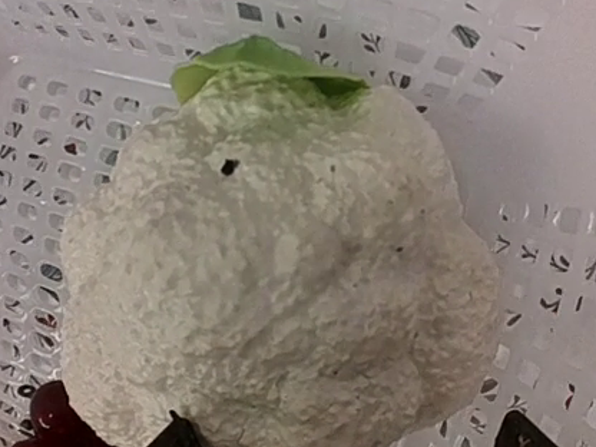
Could you estimate how far the point at (549, 204) is from the camera, in millimetres? 156mm
Which would the camera see as farther away: the point at (255, 141) or the point at (512, 328)? The point at (512, 328)
Let me know the depth of the point at (235, 294). (in millimetres) 93mm
If you stretched a string from the point at (297, 313) straight to the point at (255, 141), how long would it be, in millimetres? 39mm
In this picture, how far from the camera is the point at (457, 145), in millimetres? 159mm
